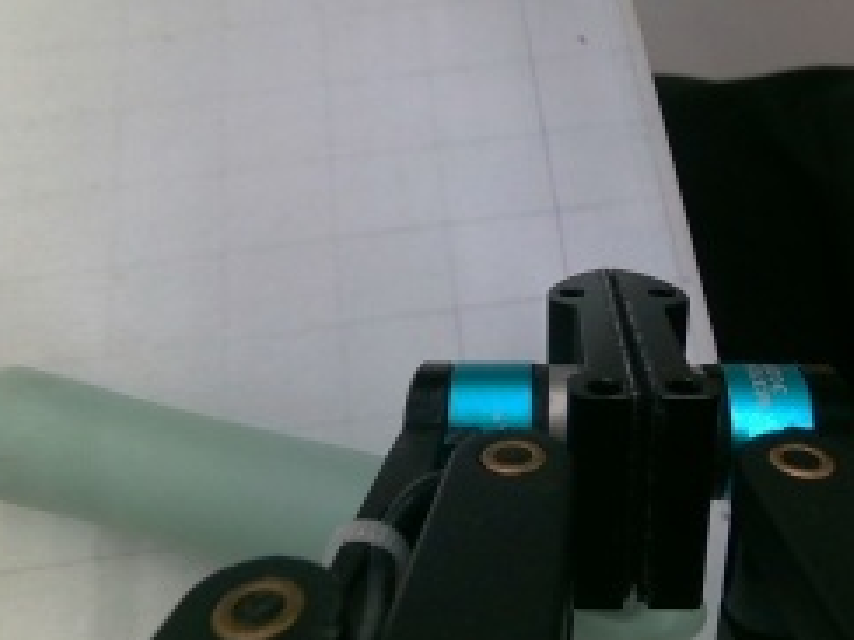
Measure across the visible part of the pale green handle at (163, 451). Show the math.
Real size ≈ 2.0 cm
Endpoints: (144, 529), (174, 410)
Size in pixels = √((174 - 144)² + (529 - 410)²) = 123 px
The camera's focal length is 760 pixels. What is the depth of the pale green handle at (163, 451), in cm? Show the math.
Distance = focal length × real size / size in pixels = 760 × 2.0 / 123 = 12.4 cm
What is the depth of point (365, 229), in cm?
16.4
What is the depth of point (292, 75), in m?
0.18
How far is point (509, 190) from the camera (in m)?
0.17
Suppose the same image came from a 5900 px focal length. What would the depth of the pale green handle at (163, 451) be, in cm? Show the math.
Distance = focal length × real size / size in pixels = 5900 × 2.0 / 123 = 95.9 cm
